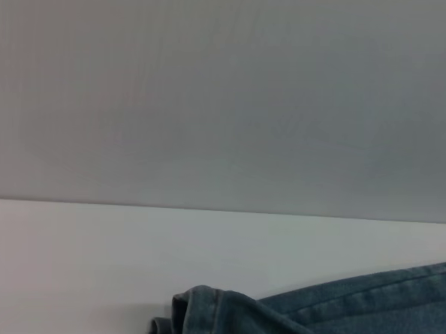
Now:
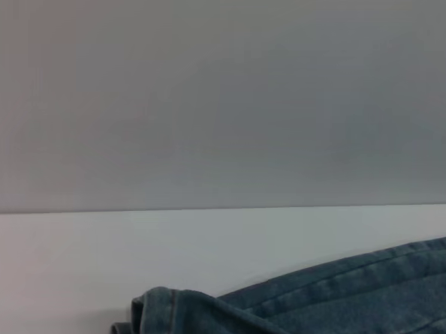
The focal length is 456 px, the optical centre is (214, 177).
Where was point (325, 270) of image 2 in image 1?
[361, 283]
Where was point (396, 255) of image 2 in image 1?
[432, 273]
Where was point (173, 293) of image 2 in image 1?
[216, 292]
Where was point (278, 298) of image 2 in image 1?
[313, 307]
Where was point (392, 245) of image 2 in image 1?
[427, 263]
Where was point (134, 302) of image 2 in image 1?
[175, 299]
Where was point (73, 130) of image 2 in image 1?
[121, 122]
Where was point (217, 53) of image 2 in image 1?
[273, 55]
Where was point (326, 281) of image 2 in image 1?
[362, 294]
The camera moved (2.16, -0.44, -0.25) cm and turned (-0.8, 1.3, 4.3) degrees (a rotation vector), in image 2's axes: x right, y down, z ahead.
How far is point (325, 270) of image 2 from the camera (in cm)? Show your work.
In image 1: (361, 283)
Lens distortion: small
Corrected for the turn = (361, 283) rotated by (0.8, -1.3, -4.3) degrees = (356, 265)
Shift in x = 356 - 325 = 31 px
Pixels from centre = 356 - 214 = 142 px
Depth = (focal length · move right - pixels from centre · move ahead) / shift = (456 · 2.16 - 142 · (-0.25)) / 31 = (984.96 - (-35.5)) / 31 = 1020.46 / 31 = 32.9 cm
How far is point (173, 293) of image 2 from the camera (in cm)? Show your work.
In image 1: (216, 292)
Lens distortion: small
Corrected for the turn = (216, 292) rotated by (0.8, -1.3, -4.3) degrees = (214, 285)
Shift in x = 214 - 173 = 41 px
Pixels from centre = 214 - 214 = 0 px
Depth = (focal length · move right - pixels from centre · move ahead) / shift = (456 · 2.16 - 0 · (-0.25)) / 41 = (984.96 - 0) / 41 = 984.96 / 41 = 24.0 cm
